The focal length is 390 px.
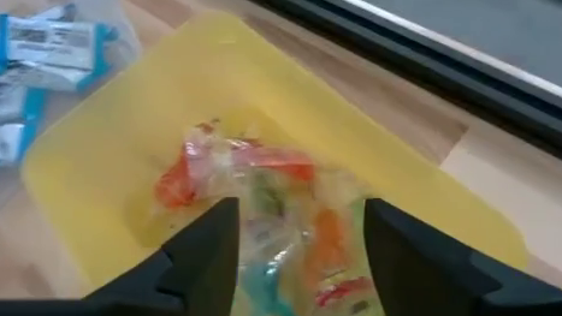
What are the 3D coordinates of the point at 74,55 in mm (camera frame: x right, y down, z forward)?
(-141, -70, 263)

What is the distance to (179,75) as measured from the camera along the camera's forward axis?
0.212 m

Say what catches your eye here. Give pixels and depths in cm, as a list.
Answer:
- yellow tub (132, 131): 21.2 cm

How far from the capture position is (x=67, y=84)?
0.264 m

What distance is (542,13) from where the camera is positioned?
1.085m

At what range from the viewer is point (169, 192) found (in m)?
0.224

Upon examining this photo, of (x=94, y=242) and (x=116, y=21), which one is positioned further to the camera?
(x=116, y=21)

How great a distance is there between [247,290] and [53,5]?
31.4 centimetres

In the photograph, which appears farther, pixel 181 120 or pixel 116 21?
pixel 116 21

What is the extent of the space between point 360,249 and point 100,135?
141mm

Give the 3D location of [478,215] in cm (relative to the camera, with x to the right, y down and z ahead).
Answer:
(7.2, 2.1, 14.4)

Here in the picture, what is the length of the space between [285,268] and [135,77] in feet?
0.393

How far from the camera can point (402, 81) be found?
0.237 metres

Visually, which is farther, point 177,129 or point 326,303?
point 177,129

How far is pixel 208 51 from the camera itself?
213 millimetres

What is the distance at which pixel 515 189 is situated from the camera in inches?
7.84

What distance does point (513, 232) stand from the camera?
0.130m

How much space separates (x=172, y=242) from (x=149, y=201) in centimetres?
16.6
